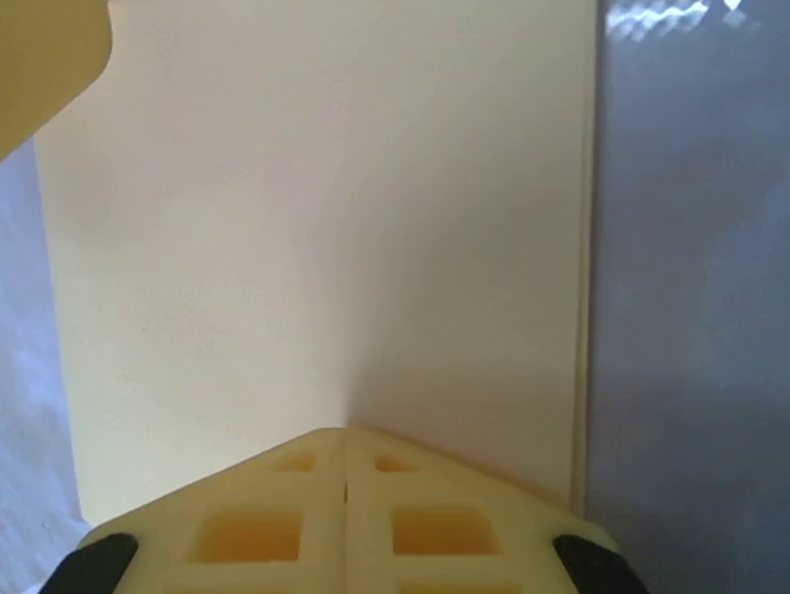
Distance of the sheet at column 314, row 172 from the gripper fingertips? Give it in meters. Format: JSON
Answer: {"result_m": 0.04}
